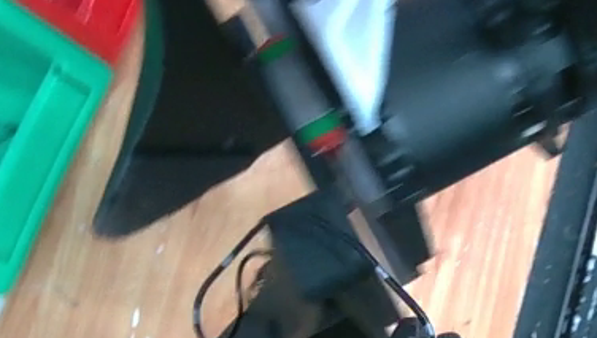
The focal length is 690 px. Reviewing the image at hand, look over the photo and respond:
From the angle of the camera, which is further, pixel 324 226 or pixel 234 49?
pixel 234 49

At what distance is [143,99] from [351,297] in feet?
0.353

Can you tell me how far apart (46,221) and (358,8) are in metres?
0.289

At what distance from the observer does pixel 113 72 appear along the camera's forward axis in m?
0.399

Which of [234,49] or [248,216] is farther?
[248,216]

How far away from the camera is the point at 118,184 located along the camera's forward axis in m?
0.242

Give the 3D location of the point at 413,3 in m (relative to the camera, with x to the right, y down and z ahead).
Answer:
(0.030, -0.042, 0.180)

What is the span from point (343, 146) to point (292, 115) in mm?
13

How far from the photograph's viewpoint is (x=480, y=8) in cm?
17.5

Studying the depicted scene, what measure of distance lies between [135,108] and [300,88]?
0.090 metres

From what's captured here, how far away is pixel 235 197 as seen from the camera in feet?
1.298

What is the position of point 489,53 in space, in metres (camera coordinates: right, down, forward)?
(0.049, -0.030, 0.173)

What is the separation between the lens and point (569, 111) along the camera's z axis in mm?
184

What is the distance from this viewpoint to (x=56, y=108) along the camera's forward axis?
0.352 m

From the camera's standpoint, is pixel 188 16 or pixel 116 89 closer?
pixel 188 16

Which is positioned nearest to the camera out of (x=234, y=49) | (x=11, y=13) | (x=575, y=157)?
(x=234, y=49)

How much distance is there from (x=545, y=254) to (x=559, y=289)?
0.024 meters

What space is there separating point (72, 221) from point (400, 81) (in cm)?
26.2

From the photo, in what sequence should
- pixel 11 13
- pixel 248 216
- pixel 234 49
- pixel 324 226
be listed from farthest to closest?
pixel 248 216
pixel 11 13
pixel 234 49
pixel 324 226

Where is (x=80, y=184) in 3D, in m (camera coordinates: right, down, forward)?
(-0.112, 0.010, 0.390)

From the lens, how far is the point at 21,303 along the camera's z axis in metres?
0.378

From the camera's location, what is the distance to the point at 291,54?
0.157 metres

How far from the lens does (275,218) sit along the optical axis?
14.5 centimetres
